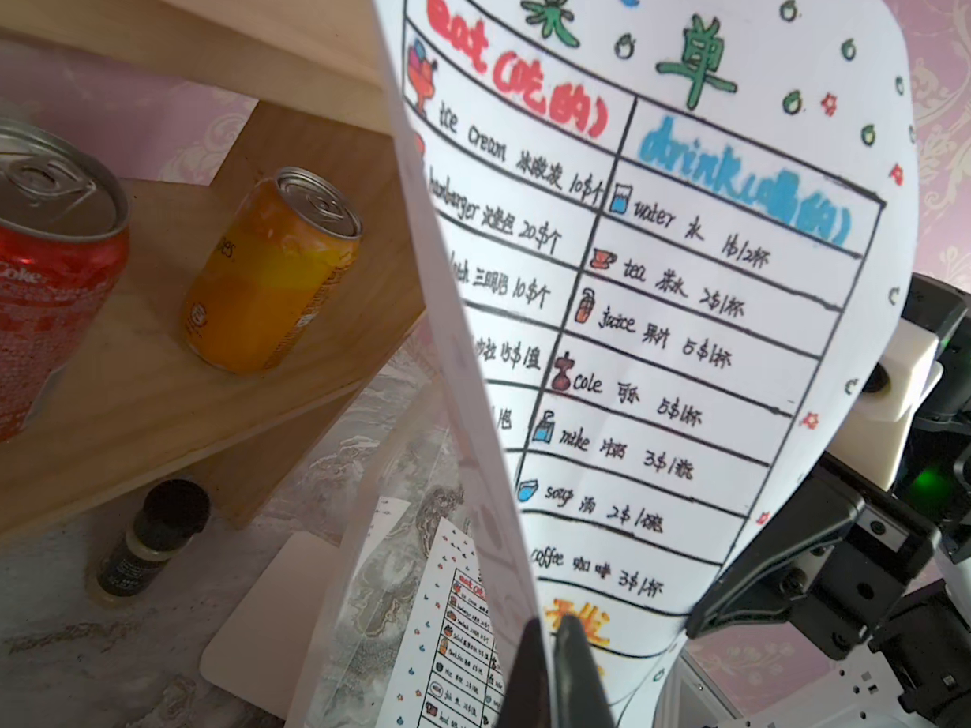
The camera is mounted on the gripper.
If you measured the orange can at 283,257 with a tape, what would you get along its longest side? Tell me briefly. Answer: I'd guess 4.8 inches.
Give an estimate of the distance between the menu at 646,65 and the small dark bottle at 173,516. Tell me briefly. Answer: Close to 16.2 inches.
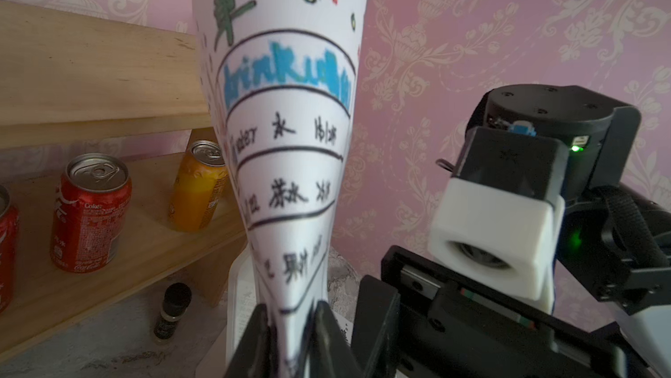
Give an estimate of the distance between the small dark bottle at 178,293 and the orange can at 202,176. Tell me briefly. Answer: Close to 8.4 inches.
